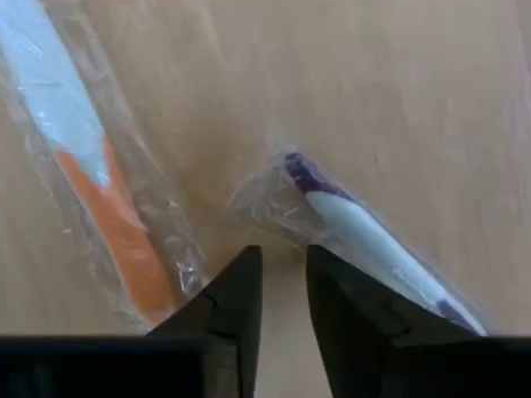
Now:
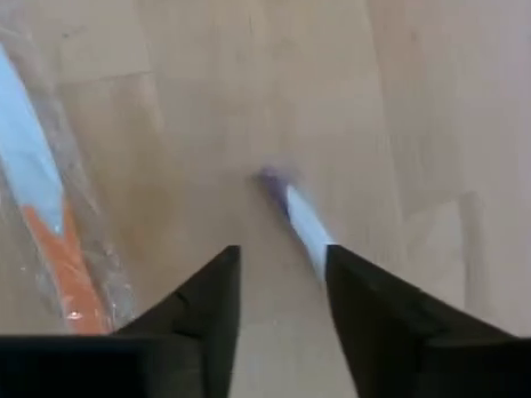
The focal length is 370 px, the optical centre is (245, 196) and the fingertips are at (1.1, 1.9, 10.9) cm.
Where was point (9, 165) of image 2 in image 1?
[33, 99]
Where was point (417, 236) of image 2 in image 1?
out of view
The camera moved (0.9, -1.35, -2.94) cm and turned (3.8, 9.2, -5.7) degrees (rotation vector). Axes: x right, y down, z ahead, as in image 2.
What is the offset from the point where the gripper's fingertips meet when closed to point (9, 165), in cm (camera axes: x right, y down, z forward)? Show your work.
Same point in image 1: (33, 99)
Lens distortion: small
Corrected for the turn = (33, 99) rotated by (-3.8, -9.2, 5.7) degrees = (-39, 90)
Shift in y = 90 - 165 = -75 px
Pixels from centre = 90 - 196 = -106 px
Depth = (focal length × move down - pixels from centre × move ahead) / shift = (370 × (-1.35) - (-106) × (-2.94)) / (-75) = (-499.5 - 311.64) / (-75) = -811.14 / (-75) = 10.8 cm
Right of the camera = (x - centre x) × depth / focal length = (9 - 245) × 10.8 / 370 = -6.9 cm
Down from the camera = (y - centre y) × depth / focal length = (165 - 196) × 10.8 / 370 = -0.9 cm
From the fingertips = (right, down, depth) - fingertips = (-6.9, -0.9, 10.8) - (1.1, 1.9, 10.9) = (-8.0, -2.8, -0.1) cm
Would the fingertips close on that exact spot? no
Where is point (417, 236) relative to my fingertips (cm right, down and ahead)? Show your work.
Same point in image 1: out of view, so can't triangulate
Depth ≈ 17.2 cm
Right of the camera = (x - centre x) × depth / focal length = (417 - 245) × 17.2 / 370 = 8.0 cm
Down from the camera = (y - centre y) × depth / focal length = (236 - 196) × 17.2 / 370 = 1.9 cm
From the fingertips = (right, down, depth) - fingertips = (8.0, 1.9, 17.2) - (1.1, 1.9, 10.9) = (6.9, 0.0, 6.3) cm
Would the fingertips close on that exact spot? no
